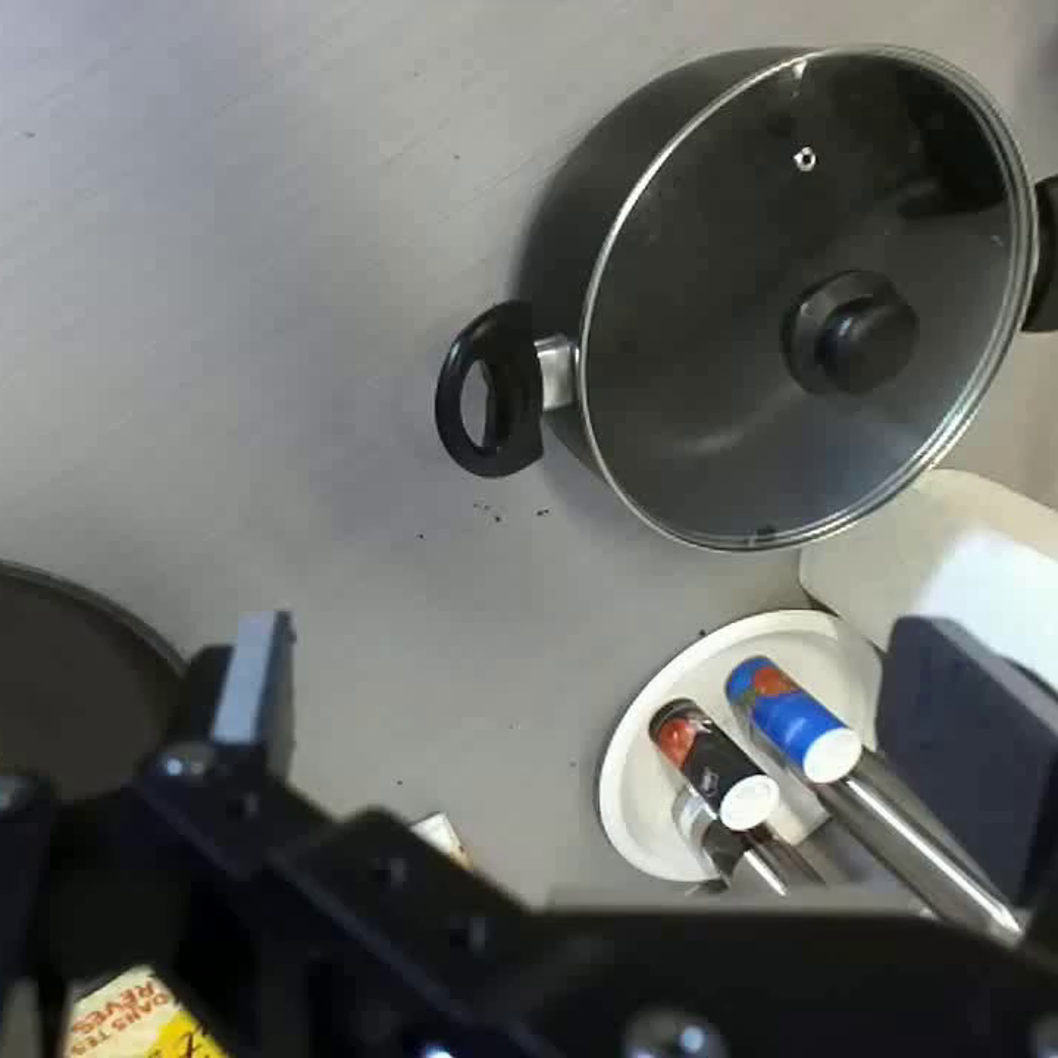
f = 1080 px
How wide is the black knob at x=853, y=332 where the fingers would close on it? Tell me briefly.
Just about 5.9 cm.
